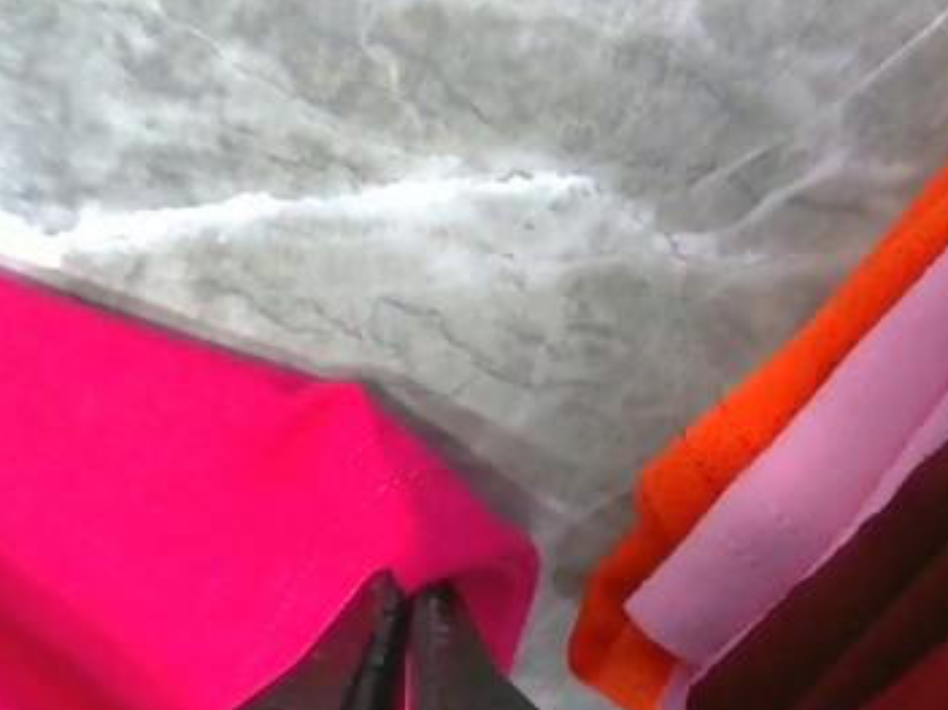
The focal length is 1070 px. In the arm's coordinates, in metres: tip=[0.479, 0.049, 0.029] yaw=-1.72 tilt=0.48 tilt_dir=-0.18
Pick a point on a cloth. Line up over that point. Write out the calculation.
Cloth: pixel (692, 471)
Going straight down, the gripper lands at: (412, 562)
Offset right in the picture ≈ 0.039 m
Offset up in the picture ≈ 0.018 m
Picture right, in the arm's axes = (cos(yaw), sin(yaw)) = (cos(-1.72), sin(-1.72)) = (-0.149, -0.989)
Picture up, in the arm's axes = (-sin(yaw), cos(yaw)) = (0.989, -0.149)
Move = offset right × picture right + offset up × picture up = 0.039 × (-0.149, -0.989) + 0.018 × (0.989, -0.149) = (0.012, -0.041) m
Target = tip + move = (0.479, 0.049) + (0.012, -0.041) = (0.491, 0.008) m
Length of the move = √(0.012² + (-0.041)²) = 0.043 m
Lined up to begin with (within 0.02 m)? 0.043 ≥ 0.02, so no
